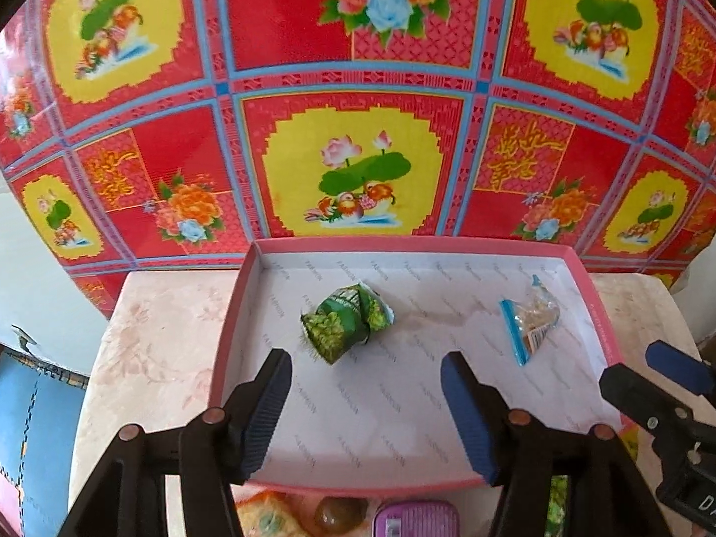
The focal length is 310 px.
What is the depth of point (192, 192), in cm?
18.7
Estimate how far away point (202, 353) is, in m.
0.198
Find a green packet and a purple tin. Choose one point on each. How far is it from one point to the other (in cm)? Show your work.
Green packet: at (353, 313), depth ≈ 18.7 cm
Purple tin: at (414, 536), depth ≈ 11.6 cm
Gap in the image plane ≈ 11.9 cm
Depth gap = 18.7 − 11.6 = 7.1 cm
Total distance = √(gap in the image plane² + depth gap²) = √(11.9² + 7.1²) = 13.9 cm
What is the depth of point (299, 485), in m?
0.146
